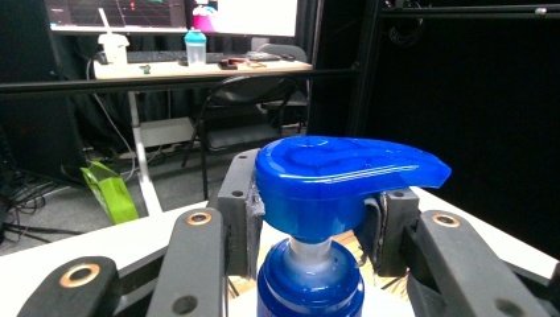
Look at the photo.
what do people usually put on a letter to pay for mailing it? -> a postage stamp
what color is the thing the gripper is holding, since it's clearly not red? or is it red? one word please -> blue
How far is the point at [311, 283] from me, looking through this camera, in centimeters? Reply in plain English. -> Roughly 9 cm.
Would you say the spot at pixel [155, 165] or the spot at pixel [194, 85] is farther from the camera? Reply in plain English. -> The spot at pixel [155, 165] is the farther one.
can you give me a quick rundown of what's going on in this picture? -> a dark gripper is holding the glossy blue top of a container over a white table. behind it there's a desk with a monitor, a couple of drink containers and some small items, plus a black folding chair. a bright green bag sits on the floor to the left.
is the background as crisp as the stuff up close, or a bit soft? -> a bit soft
